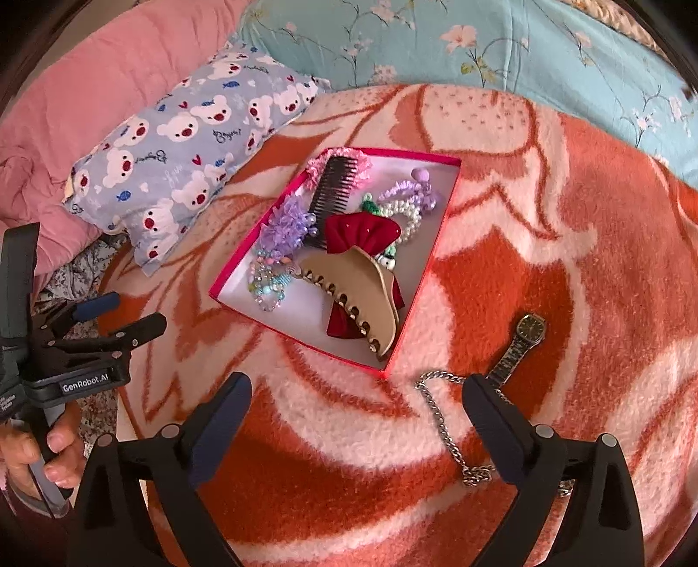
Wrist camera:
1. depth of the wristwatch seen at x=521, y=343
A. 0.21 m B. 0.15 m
A
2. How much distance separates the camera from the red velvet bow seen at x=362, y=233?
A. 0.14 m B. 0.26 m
B
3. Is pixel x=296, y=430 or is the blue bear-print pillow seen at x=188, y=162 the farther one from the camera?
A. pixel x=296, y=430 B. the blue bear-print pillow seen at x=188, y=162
B
